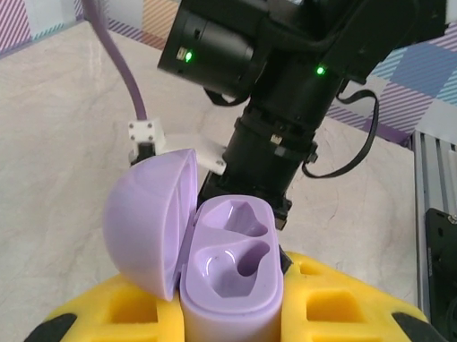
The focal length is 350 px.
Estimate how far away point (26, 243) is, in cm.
36.3
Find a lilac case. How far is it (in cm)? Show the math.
Position in the image: (220, 248)
Edges: (110, 254), (277, 250)
Apparent span = sqrt((277 - 110)^2 + (254 - 250)^2) = 167 px
Actual span: about 3.4 cm
Depth = focal length * actual span / apparent span = 350 * 3.4 / 167 = 7.1 cm
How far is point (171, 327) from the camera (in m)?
0.061
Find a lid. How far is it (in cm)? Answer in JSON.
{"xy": [150, 204], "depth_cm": 6.6}
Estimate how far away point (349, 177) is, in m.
0.544
